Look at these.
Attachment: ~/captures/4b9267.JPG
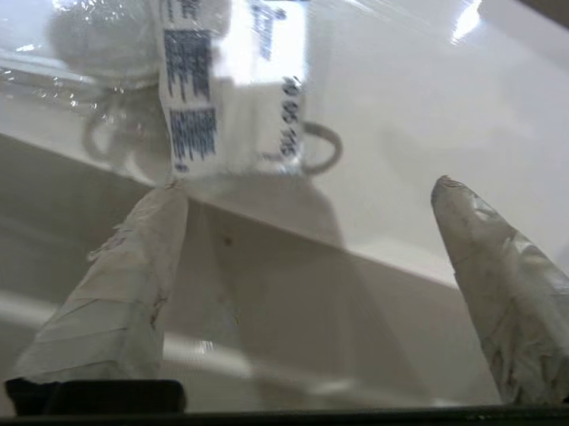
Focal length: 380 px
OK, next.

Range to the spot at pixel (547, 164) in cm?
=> 32.6 centimeters
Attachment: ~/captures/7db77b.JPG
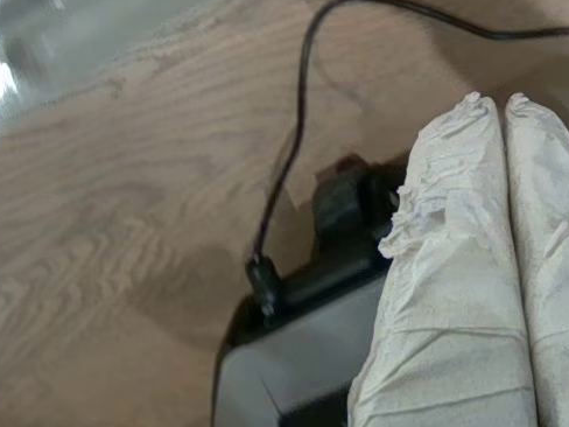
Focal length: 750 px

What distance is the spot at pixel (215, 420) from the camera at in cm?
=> 78.4 centimeters
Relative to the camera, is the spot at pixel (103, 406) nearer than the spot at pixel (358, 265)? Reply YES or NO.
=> NO
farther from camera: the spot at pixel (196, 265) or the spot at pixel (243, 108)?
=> the spot at pixel (196, 265)
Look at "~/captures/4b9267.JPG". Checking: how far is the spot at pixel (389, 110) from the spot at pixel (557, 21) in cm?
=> 12.6 centimeters
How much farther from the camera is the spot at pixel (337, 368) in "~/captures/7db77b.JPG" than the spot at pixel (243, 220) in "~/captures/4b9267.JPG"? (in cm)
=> 37.5 centimeters
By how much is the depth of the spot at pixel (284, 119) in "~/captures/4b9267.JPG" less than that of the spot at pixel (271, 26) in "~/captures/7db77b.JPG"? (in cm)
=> 55.1 centimeters
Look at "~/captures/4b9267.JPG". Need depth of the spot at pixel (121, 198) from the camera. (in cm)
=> 29.9 centimeters
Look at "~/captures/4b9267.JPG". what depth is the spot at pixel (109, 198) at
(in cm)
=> 29.5 centimeters
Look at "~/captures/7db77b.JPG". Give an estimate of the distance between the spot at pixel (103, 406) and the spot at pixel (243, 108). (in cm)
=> 54.3 centimeters
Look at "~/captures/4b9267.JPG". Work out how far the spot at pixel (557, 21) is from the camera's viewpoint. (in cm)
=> 26.4 centimeters
